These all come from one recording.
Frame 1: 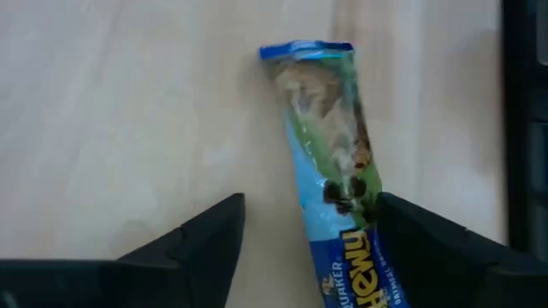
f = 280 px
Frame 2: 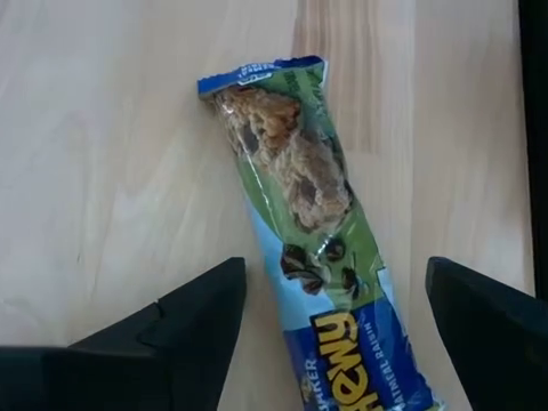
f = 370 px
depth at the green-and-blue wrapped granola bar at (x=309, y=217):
99mm.
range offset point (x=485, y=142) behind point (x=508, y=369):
68mm.
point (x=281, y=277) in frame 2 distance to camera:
97mm.
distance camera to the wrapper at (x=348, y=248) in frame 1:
101mm.
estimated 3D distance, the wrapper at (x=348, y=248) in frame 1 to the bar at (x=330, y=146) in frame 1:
39mm.
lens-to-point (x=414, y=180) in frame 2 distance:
127mm.
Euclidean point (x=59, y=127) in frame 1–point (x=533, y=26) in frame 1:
227mm.
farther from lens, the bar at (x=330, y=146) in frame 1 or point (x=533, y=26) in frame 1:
Point (x=533, y=26) in frame 1.
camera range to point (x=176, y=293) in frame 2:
80mm.
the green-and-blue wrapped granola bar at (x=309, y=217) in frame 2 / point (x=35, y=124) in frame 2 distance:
87mm.
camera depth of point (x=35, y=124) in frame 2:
113mm.
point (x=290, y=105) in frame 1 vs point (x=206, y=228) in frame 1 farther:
Point (x=290, y=105) in frame 1.
